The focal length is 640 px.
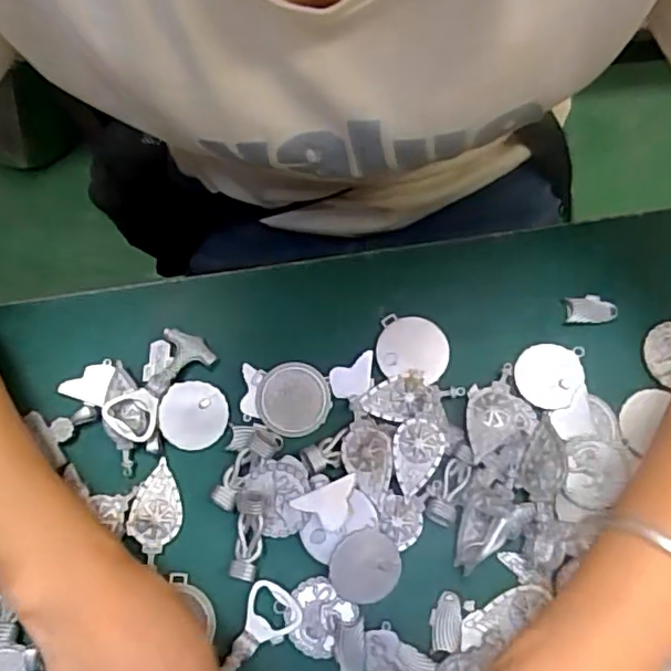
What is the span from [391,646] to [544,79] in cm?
27.4

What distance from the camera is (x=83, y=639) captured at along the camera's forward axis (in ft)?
0.846

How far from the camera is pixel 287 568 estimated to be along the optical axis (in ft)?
1.097

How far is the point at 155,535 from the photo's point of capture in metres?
0.336

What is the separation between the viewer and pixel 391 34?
0.244m

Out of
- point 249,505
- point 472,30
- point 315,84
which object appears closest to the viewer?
point 472,30

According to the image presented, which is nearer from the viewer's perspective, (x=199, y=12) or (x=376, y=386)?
(x=199, y=12)

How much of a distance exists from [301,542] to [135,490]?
9.4 centimetres

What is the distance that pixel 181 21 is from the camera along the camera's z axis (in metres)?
0.244

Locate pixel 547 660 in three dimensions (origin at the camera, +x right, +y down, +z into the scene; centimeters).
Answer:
(7.3, 11.3, 22.4)

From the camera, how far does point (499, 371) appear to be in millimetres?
363

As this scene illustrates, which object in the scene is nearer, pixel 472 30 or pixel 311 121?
pixel 472 30

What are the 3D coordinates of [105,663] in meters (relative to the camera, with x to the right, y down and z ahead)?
(-0.093, 0.132, 0.255)

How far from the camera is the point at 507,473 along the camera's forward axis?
0.342m

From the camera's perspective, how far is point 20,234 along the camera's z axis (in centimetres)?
112.1

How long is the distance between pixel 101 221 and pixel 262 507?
1.104 m

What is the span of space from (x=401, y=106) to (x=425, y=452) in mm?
177

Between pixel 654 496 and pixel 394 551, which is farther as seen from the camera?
pixel 394 551

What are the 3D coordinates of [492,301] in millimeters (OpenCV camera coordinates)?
(92, -20, 373)

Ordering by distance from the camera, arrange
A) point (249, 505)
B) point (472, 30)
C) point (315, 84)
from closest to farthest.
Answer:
point (472, 30) → point (315, 84) → point (249, 505)

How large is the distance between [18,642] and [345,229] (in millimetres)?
333

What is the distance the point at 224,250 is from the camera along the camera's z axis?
508 mm

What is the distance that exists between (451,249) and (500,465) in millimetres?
128
